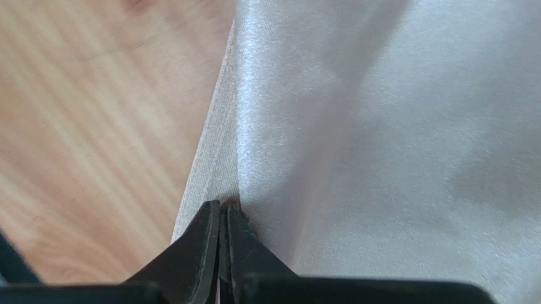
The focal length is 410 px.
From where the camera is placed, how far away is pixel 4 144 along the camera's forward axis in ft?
0.52

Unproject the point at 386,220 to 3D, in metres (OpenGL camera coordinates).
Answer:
(0.040, -0.024, -0.148)

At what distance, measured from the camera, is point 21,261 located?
6.71 inches

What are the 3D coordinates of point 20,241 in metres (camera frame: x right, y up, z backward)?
(-0.110, -0.039, -0.167)

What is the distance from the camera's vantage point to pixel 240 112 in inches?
5.56

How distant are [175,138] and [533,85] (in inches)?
4.52

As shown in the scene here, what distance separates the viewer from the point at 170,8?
139 mm

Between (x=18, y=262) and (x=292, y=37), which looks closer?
(x=292, y=37)

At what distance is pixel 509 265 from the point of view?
145 mm

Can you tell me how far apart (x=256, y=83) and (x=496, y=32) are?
0.238 ft

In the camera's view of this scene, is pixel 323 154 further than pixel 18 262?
No

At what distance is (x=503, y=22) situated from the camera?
0.13 m

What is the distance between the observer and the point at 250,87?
138mm

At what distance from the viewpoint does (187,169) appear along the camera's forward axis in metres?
0.15

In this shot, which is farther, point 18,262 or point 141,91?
point 18,262

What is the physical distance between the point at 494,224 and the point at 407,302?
127 mm

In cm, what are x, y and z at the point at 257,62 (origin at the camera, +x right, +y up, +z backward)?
(-0.5, 2.9, -13.6)

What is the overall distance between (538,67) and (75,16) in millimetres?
152

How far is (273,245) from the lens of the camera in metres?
0.15

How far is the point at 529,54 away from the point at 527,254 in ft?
0.21

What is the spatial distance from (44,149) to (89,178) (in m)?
0.02
